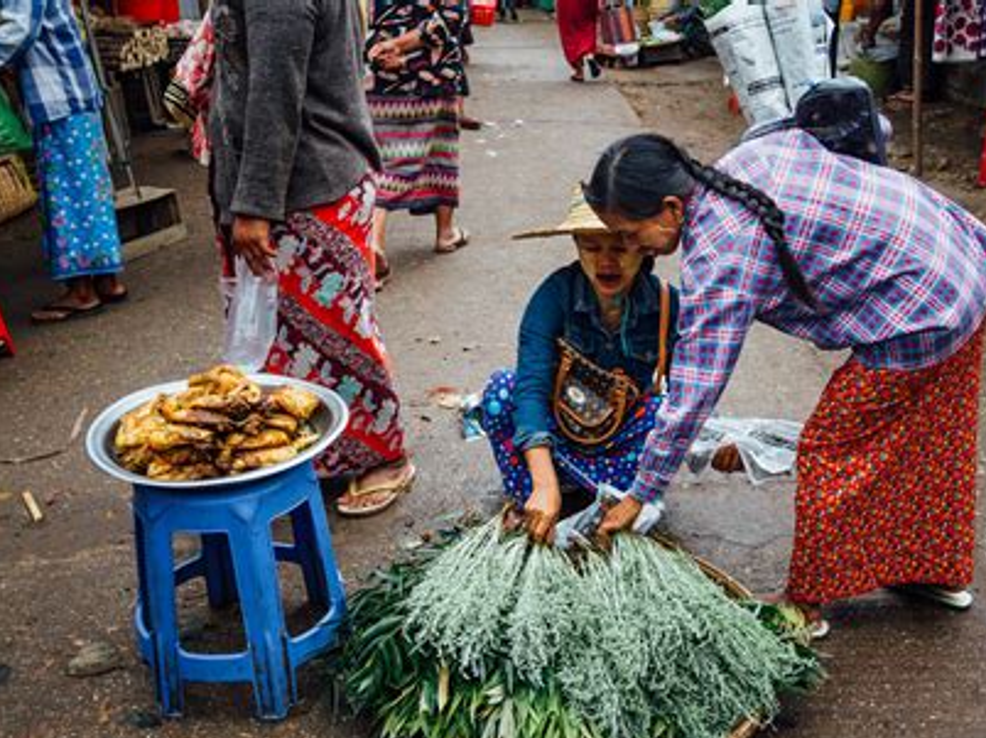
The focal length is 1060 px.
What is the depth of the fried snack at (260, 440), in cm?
236.5
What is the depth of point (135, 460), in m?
2.299
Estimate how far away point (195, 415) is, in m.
2.339
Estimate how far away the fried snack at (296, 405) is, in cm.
250.2
